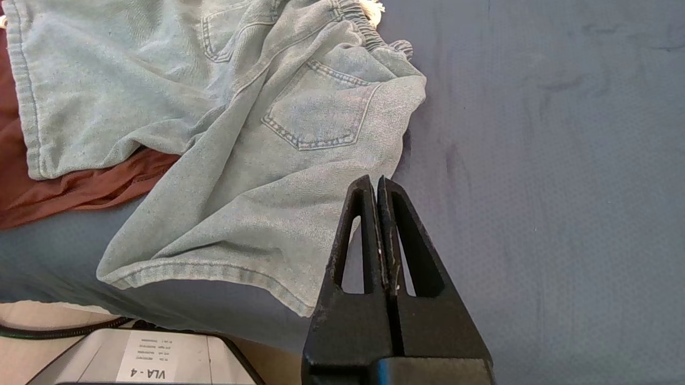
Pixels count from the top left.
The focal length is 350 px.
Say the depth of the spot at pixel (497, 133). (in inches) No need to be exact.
18 in.
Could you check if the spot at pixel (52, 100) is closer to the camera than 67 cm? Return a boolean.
True
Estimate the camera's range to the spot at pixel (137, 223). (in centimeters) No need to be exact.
37 cm.
